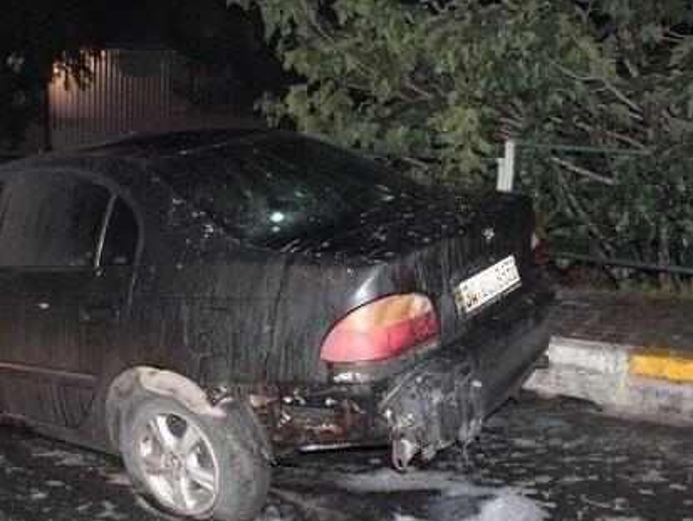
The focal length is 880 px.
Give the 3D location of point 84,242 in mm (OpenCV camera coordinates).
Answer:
(-1190, -80, 3958)

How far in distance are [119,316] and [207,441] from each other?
65 centimetres

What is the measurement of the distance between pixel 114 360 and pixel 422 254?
1410 millimetres

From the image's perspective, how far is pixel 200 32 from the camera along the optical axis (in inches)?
838

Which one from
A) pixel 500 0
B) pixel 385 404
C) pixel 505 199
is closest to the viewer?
pixel 385 404

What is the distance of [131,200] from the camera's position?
3797 mm

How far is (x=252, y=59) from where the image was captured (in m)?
21.2

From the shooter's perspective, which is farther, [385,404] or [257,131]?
[257,131]

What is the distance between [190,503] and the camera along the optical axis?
12.5ft

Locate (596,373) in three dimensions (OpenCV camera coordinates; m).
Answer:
(1.42, 0.64, 5.15)

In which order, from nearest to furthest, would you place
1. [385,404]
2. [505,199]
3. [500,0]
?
[385,404] < [505,199] < [500,0]

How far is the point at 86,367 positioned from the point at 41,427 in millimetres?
551

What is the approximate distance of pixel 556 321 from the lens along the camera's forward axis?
224 inches

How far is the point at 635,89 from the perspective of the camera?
6228 millimetres

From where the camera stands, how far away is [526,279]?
13.7 feet

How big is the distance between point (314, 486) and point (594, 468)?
4.36 feet

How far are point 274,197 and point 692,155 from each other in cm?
320

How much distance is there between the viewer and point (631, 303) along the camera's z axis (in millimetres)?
6096

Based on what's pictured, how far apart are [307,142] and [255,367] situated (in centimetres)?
161

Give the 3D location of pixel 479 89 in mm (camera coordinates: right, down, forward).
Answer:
(961, -1240, 6490)

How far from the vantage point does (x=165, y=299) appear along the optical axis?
360 centimetres

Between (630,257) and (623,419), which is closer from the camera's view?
(623,419)

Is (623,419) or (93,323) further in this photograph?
(623,419)
